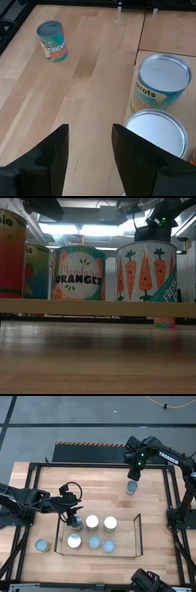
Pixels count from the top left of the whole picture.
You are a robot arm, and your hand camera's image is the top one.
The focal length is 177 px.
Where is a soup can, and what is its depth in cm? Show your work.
Pixel: (51, 40)
Opposite edges: (47, 20), (56, 62)
Size in pixels = √((56 - 47)² + (62 - 20)²) = 43 px
Physical size ≈ 10.6 cm
Depth = focal length · physical size / size in pixels = 177 · 10.6 / 43 = 43.6 cm
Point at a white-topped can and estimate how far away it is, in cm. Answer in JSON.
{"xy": [156, 136], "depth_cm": 20.1}
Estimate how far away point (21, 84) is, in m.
0.46
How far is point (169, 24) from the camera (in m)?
0.50
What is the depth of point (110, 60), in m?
0.46
